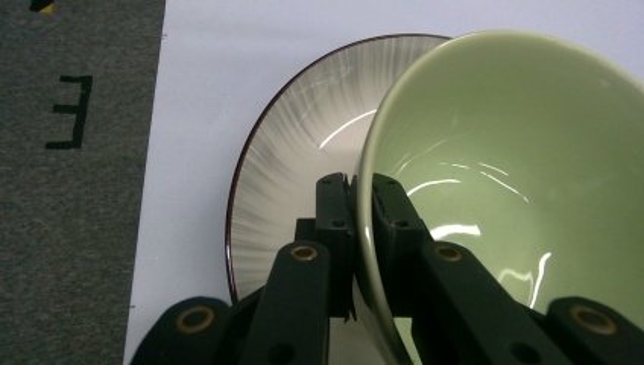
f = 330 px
[INFO] depth reading for the green bowl at pixel (501, 175) (millimetres): 140
[INFO] point (126, 154)/point (176, 114) closer to camera: point (176, 114)
[INFO] farther item, point (392, 155) vs point (85, 99): point (85, 99)
[INFO] point (594, 219) camera range (millimetres): 121
[INFO] point (207, 324) distance from viewpoint (millimetres): 54
[INFO] the green bowl at pixel (501, 175) ↔ point (207, 324) distance (millimetres): 131
[INFO] sensor-to-point (602, 199) distance (millimetres): 117
